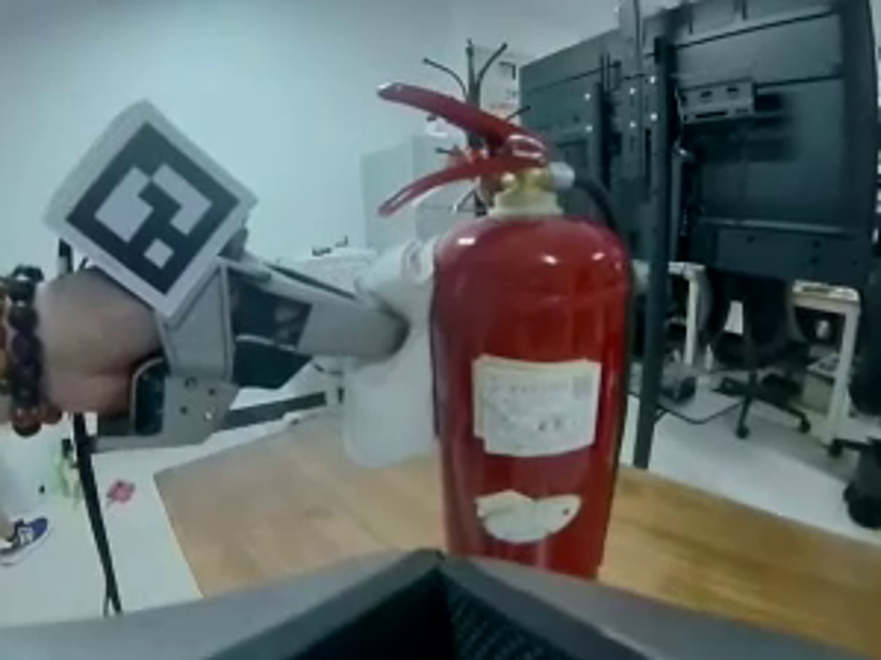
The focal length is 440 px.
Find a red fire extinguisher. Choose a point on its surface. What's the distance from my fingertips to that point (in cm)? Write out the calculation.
Where the fingertips would meet: pixel (418, 530), depth ≈ 10.7 cm
Red fire extinguisher: pixel (528, 281), depth ≈ 22.9 cm
Ahead = object depth - fingertip depth = 22.9 - 10.7 = 12.2 cm
Right of the fingertips ≈ 5.1 cm
Down from the fingertips ≈ -7.4 cm
Straight-line distance = √(ahead² + right² + down²) = √(12.2² + 5.1² + (-7.4)²) = 15.2 cm
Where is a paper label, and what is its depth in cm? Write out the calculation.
Pixel: (528, 408)
Edge pixels: (475, 406), (596, 406)
Size in pixels = 596 - 475 = 121 px
Actual size ≈ 7.1 cm
Depth = focal length × actual size / size in pixels = 440 × 7.1 / 121 = 25.8 cm
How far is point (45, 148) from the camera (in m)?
1.721
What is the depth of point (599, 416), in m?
0.258
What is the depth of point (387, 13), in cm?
237.1
